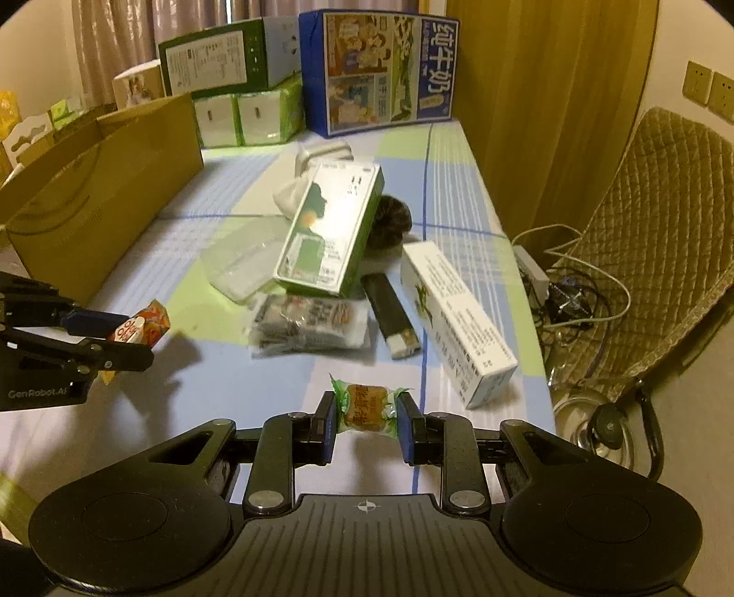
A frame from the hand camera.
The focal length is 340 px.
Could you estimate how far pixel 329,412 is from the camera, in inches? About 5 in.
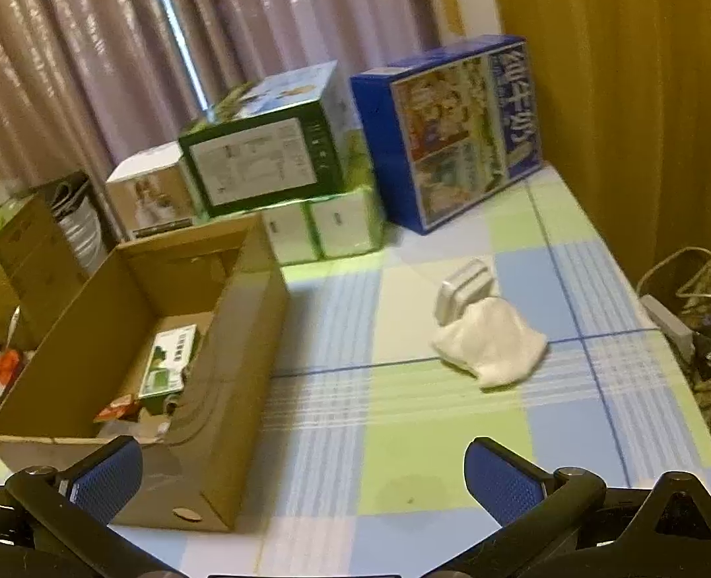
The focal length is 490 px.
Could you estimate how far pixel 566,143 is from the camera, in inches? About 32 in.
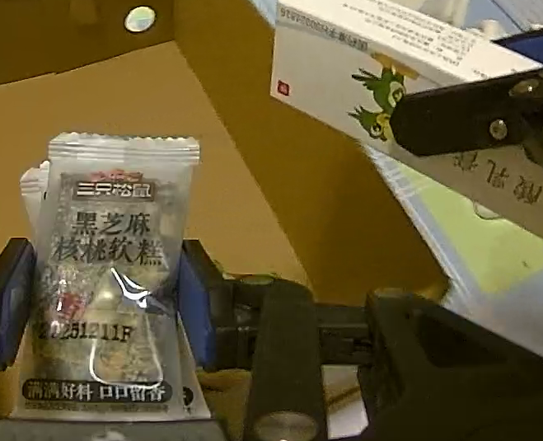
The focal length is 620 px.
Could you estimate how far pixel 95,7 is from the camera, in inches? About 17 in.
